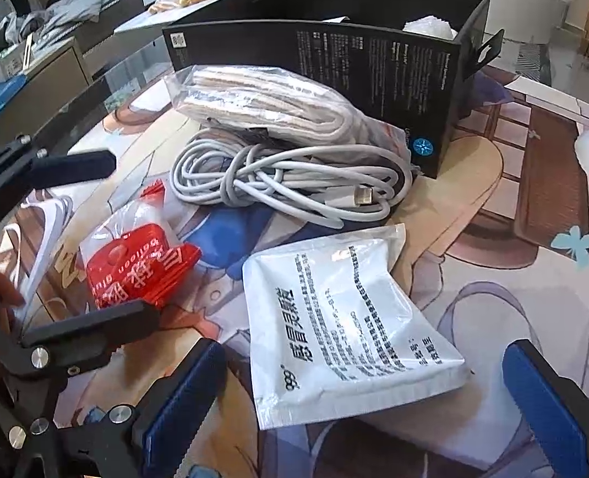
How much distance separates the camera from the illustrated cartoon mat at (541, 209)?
About 13.7 cm.
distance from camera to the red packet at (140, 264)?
About 12.8 cm.
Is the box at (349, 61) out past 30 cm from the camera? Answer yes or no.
No.
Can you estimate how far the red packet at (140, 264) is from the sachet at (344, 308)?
About 8.3 cm.
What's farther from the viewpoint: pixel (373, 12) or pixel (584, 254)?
Pixel (373, 12).
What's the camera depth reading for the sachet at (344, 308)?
About 11.3 cm.
